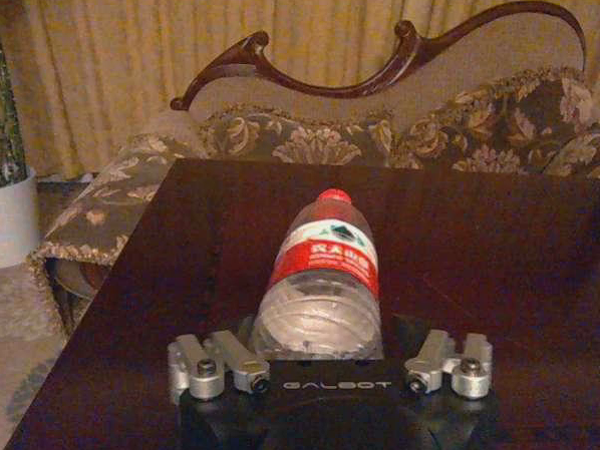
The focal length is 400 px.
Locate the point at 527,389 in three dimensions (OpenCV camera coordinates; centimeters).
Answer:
(12.8, 9.3, 21.7)

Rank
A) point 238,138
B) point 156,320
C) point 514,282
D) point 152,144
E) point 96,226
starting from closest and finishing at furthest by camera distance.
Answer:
point 156,320, point 514,282, point 96,226, point 152,144, point 238,138

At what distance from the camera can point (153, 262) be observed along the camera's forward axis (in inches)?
12.44

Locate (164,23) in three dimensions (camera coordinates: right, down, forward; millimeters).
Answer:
(-646, -958, 1892)

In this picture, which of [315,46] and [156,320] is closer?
[156,320]

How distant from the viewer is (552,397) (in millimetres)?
213

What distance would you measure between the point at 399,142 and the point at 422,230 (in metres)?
1.19

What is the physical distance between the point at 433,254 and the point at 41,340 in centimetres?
137.3

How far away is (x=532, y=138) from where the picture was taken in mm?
1427

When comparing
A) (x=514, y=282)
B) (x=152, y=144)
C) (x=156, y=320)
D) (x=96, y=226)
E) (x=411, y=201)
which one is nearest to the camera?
(x=156, y=320)

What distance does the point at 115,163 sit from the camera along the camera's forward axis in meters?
1.03

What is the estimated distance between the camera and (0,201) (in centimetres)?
145.7

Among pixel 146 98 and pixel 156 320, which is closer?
pixel 156 320

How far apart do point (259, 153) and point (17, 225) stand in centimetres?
101.4

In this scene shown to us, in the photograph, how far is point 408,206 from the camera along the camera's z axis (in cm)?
41.5

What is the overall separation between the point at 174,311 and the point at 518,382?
219 millimetres

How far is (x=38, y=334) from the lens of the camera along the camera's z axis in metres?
1.28

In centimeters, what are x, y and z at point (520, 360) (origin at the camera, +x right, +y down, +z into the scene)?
(13.5, 8.3, 23.6)

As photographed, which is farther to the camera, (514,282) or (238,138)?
(238,138)

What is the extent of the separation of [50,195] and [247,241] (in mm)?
2196

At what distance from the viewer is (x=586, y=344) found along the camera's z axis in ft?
0.83

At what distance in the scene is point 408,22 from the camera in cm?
152.5

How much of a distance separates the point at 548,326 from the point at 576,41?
1.79 meters
